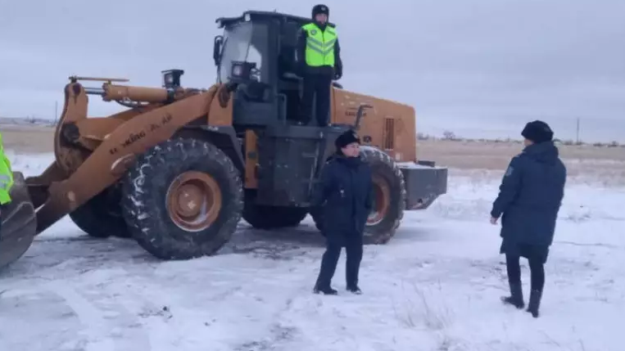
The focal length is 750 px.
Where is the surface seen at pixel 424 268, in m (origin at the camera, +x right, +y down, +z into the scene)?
(1.31, 1.09, 8.85)

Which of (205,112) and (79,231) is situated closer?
(205,112)

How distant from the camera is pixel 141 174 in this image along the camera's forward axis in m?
8.26

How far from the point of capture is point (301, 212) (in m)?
11.9

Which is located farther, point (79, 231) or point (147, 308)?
point (79, 231)

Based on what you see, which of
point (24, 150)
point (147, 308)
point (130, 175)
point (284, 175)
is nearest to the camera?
point (147, 308)

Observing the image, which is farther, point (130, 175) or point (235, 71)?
point (235, 71)

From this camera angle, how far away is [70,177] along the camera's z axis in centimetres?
849

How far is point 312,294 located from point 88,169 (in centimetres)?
299

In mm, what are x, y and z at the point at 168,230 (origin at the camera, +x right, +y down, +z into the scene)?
(-1636, 622, 8475)

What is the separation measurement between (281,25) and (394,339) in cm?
557

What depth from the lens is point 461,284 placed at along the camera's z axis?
316 inches

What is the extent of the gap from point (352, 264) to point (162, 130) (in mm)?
2992

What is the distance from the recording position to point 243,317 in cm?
642

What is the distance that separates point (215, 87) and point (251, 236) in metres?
2.79

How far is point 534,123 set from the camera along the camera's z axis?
271 inches

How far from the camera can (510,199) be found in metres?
6.81

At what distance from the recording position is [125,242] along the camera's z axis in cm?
996

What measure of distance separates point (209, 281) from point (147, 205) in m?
1.16

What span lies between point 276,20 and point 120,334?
558 cm

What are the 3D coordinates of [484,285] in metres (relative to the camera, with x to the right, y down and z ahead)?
(1.82, 1.16, 8.01)

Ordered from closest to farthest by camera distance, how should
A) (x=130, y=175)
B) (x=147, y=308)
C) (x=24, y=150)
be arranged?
(x=147, y=308), (x=130, y=175), (x=24, y=150)

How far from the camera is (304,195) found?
9970 mm
